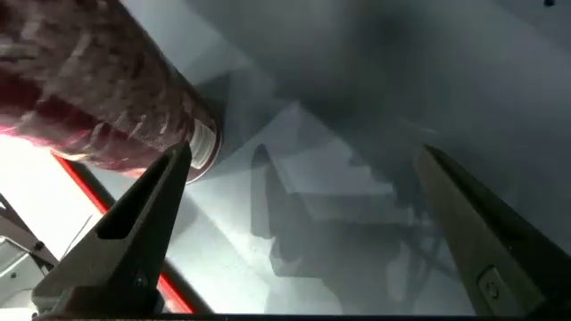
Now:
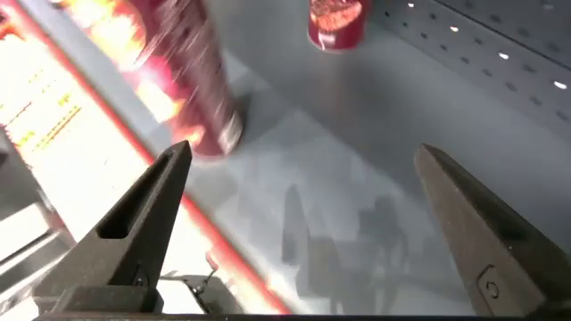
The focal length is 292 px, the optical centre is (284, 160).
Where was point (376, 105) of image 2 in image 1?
[405, 85]
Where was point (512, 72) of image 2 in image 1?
out of view
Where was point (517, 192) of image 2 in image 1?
out of view
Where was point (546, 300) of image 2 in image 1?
on the gripper
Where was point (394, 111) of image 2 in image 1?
[431, 93]
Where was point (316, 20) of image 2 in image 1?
out of view
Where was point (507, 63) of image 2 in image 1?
out of view
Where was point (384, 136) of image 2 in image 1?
[414, 136]
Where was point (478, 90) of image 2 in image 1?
[562, 57]
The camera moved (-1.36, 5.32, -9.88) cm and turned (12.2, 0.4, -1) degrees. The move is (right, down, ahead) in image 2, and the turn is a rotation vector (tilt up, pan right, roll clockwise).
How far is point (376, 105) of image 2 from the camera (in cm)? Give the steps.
In image 1: (405, 85)
Lens distortion: small
With the camera's turn undone = (405, 85) rotated by (-12.2, -0.4, 1) degrees = (400, 151)
Disparity in y = 151 - 105 = 46 px
Pixels from centre = 151 - 160 = -9 px
Depth = (focal length · move down - pixels from centre · move ahead) / disparity = (292 · 5.32 - (-9) · (-9.88)) / 46 = (1553.44 - 88.92) / 46 = 1464.52 / 46 = 31.8 cm
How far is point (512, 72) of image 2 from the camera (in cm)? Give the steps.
In image 1: out of view, so can't triangulate
Depth by eye ≈ 29.9 cm
